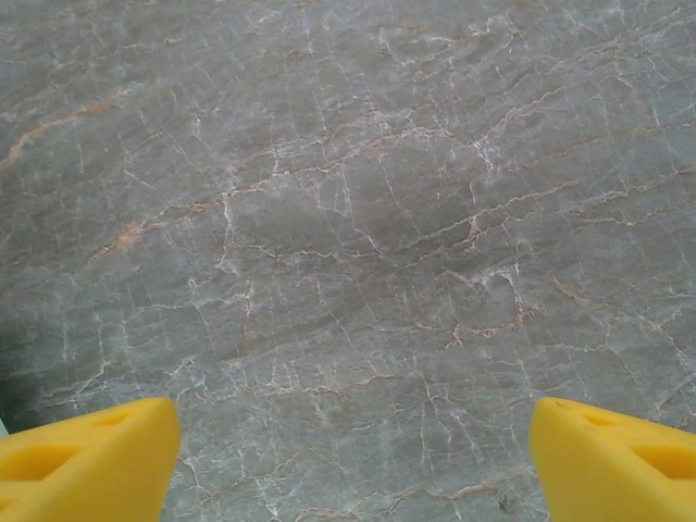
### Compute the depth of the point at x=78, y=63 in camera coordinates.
Close to 29.3 centimetres.

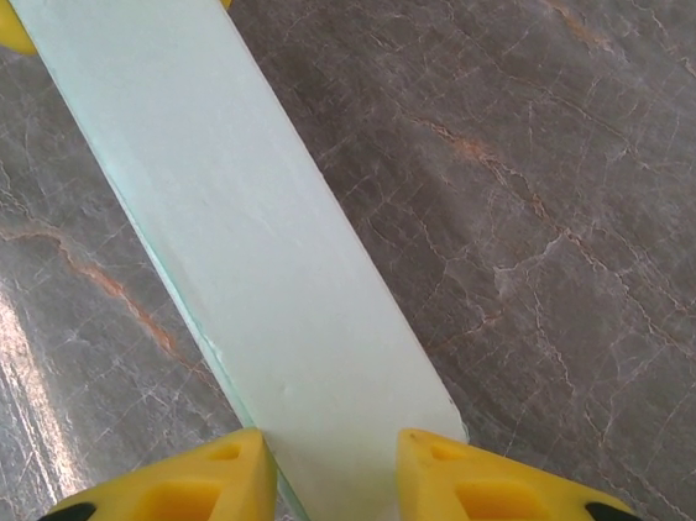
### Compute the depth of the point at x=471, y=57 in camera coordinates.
Close to 25.4 centimetres.

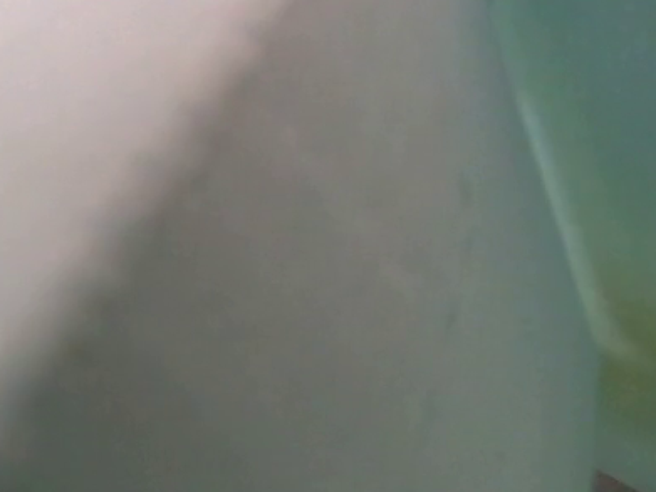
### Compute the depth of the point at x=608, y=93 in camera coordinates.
Close to 12.5 centimetres.

